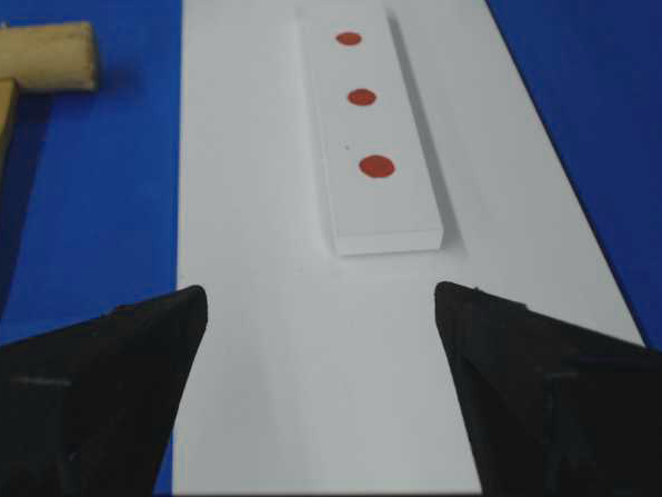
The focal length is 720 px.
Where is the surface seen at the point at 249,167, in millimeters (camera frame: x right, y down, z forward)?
(-48, -48, 429)

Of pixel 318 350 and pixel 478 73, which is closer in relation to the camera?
pixel 318 350

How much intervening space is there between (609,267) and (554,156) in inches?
3.25

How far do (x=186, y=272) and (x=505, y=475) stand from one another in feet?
0.912

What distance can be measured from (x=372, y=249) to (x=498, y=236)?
0.233 feet

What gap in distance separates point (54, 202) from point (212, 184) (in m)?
0.090

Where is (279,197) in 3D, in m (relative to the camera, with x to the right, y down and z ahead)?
(-0.029, -0.029, 0.412)

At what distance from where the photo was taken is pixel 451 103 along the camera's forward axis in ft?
1.523

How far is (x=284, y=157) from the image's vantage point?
43.3cm

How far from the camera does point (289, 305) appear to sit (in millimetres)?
363

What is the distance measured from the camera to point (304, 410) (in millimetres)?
325

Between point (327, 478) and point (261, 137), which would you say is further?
point (261, 137)

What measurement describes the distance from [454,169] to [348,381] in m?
0.156

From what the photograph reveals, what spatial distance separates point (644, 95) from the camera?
1.522ft

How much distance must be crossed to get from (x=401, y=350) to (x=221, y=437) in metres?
0.093

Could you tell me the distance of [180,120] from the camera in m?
0.459

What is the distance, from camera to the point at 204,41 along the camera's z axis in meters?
0.509

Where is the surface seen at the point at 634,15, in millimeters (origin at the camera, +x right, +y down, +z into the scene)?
(217, -167, 520)

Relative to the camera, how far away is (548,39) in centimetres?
50.5

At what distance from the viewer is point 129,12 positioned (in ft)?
1.753

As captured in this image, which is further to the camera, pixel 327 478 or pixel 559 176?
pixel 559 176
